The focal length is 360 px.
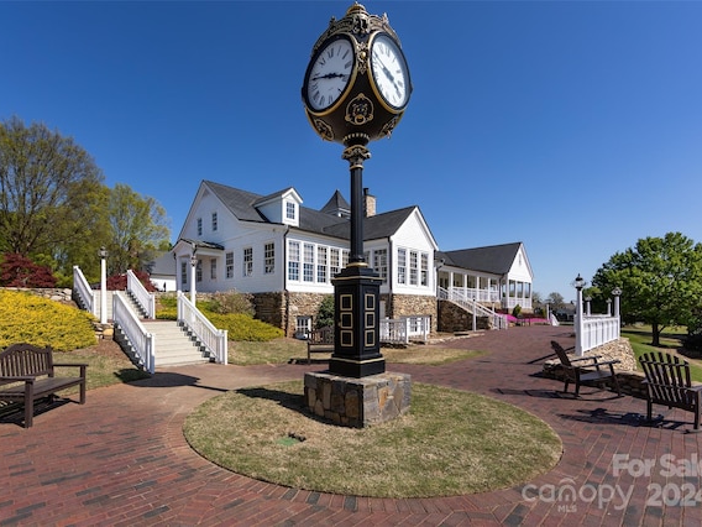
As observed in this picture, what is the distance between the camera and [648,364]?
5.87 metres

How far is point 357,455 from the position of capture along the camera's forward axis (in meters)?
4.36

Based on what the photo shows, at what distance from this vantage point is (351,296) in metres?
5.99

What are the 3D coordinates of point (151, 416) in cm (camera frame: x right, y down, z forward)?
(-325, 248, 587)

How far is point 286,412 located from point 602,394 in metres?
6.43

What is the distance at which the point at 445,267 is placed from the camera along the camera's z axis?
2843 centimetres

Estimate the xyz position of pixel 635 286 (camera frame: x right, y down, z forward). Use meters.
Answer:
(17.55, 1.41, 22.82)

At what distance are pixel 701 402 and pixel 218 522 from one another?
674cm

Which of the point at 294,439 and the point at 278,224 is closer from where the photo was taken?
the point at 294,439

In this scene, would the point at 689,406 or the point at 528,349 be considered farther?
the point at 528,349

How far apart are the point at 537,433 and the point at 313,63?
268 inches

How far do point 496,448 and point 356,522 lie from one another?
2342 mm

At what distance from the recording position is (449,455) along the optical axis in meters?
4.38

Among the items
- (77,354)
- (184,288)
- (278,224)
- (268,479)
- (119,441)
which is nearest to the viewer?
(268,479)

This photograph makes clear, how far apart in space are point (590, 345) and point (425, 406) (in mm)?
9431

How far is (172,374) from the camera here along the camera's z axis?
31.4 ft

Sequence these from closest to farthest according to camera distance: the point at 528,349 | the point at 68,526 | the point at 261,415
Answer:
1. the point at 68,526
2. the point at 261,415
3. the point at 528,349

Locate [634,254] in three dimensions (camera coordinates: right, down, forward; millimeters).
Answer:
(19194, -624, 25065)

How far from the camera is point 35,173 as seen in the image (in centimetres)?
2357

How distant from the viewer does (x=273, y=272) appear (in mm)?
18806

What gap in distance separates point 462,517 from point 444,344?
14.5 m

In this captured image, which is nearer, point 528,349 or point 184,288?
point 528,349

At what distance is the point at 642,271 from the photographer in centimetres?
2373
